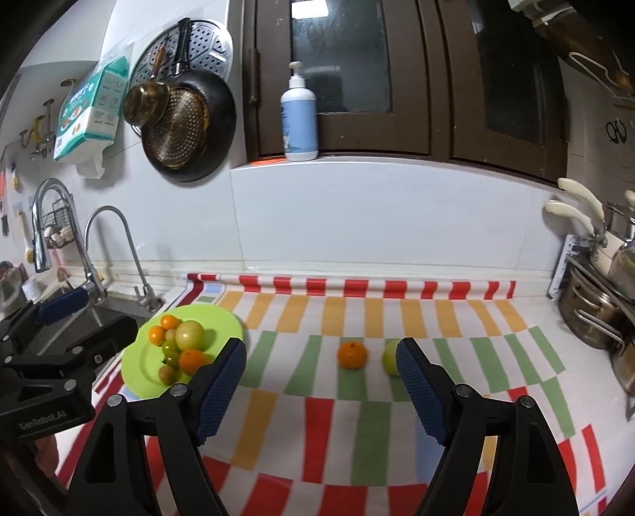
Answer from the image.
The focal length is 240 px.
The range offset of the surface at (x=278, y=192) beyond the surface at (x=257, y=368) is 3.7 in.
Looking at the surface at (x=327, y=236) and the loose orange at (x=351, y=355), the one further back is the surface at (x=327, y=236).
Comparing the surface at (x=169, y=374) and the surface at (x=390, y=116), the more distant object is the surface at (x=390, y=116).
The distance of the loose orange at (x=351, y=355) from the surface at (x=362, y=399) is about 2.4 in.
